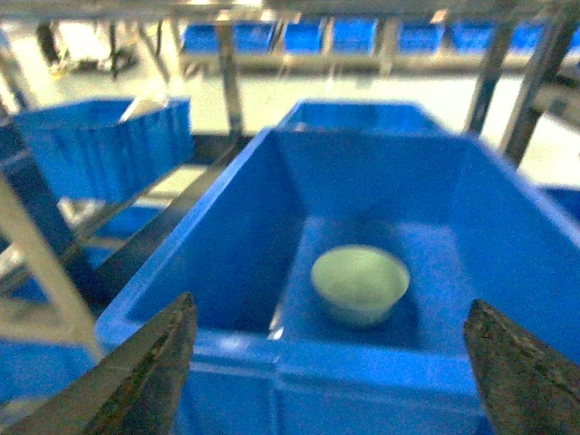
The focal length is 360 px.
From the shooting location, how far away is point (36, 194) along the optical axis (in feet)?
1.180

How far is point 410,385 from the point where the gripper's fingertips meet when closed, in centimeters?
11.1

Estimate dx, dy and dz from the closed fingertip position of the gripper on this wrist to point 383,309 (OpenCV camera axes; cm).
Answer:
(8.8, 7.2, 31.3)

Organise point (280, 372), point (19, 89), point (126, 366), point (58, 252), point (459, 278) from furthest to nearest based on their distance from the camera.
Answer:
point (19, 89)
point (459, 278)
point (58, 252)
point (280, 372)
point (126, 366)

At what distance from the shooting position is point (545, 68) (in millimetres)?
809

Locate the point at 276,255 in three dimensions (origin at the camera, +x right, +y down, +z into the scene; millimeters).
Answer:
(-35, 47, 585)

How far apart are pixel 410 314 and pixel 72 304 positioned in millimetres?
405

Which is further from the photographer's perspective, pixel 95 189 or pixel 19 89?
pixel 19 89

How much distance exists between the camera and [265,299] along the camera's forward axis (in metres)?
0.498

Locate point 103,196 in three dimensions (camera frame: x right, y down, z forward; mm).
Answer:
(-404, -62, 750)

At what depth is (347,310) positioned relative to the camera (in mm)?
413

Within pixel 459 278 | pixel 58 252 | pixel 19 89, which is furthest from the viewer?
pixel 19 89

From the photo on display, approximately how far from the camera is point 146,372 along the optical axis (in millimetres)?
73

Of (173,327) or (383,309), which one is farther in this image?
(383,309)

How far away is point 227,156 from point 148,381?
0.910 meters

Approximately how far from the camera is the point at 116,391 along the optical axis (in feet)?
0.213

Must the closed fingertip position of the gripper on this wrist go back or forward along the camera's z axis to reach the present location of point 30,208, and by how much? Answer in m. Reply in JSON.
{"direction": "forward", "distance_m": 0.253}

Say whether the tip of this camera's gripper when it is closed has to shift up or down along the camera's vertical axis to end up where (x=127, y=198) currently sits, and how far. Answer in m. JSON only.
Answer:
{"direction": "up", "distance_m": 0.083}

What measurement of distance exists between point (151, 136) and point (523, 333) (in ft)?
2.897

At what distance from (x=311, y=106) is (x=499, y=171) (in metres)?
0.632

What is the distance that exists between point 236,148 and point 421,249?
2.040 ft

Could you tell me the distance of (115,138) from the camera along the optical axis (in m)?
0.718

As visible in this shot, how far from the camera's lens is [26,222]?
34.2 centimetres

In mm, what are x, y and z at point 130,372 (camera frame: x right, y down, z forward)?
(-32, 28, 69)

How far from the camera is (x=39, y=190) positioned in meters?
0.362

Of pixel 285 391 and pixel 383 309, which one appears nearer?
pixel 285 391

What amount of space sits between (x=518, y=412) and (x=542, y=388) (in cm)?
1.1
